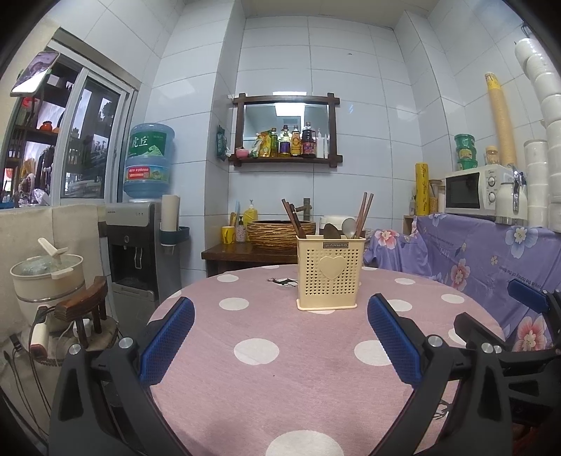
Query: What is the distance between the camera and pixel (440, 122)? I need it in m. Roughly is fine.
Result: 1.03 metres.
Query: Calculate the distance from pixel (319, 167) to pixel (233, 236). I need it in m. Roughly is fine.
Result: 0.75 metres.
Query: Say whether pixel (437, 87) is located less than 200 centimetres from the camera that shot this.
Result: Yes.
